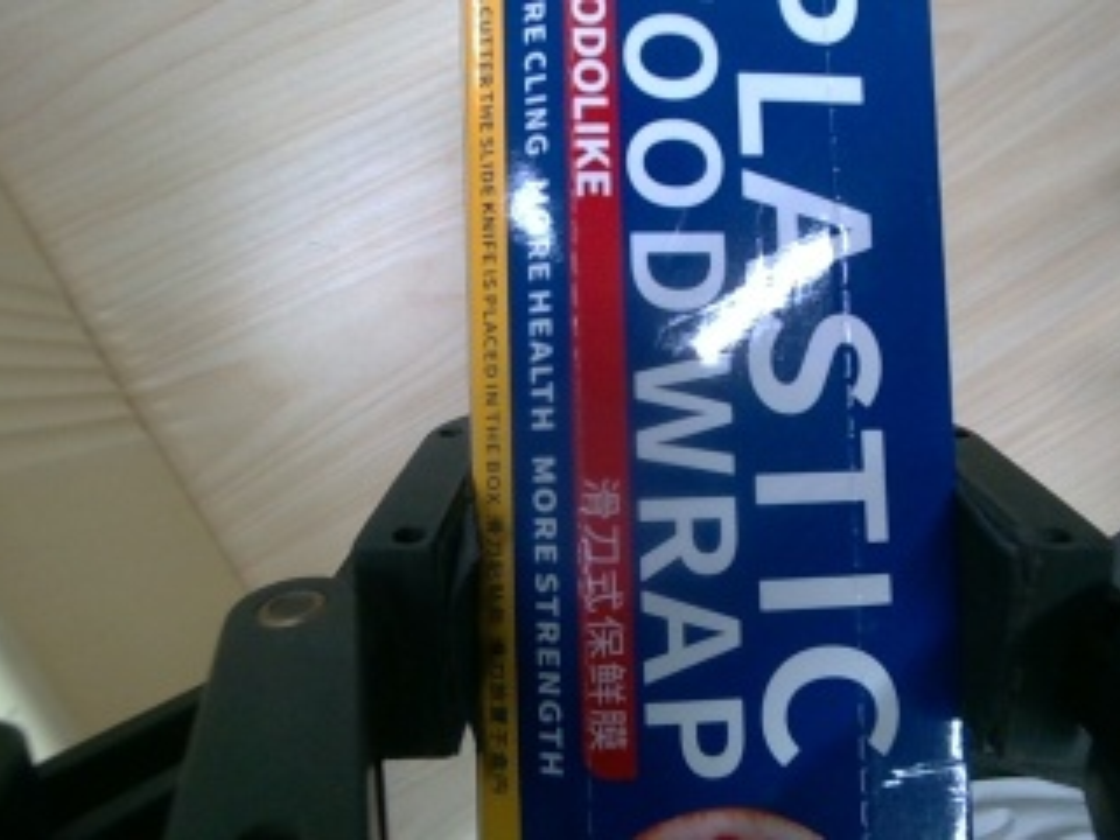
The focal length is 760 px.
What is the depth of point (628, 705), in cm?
7.9
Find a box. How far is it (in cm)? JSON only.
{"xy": [708, 341], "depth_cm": 8.3}
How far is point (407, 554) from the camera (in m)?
0.069
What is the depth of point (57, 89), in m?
0.250
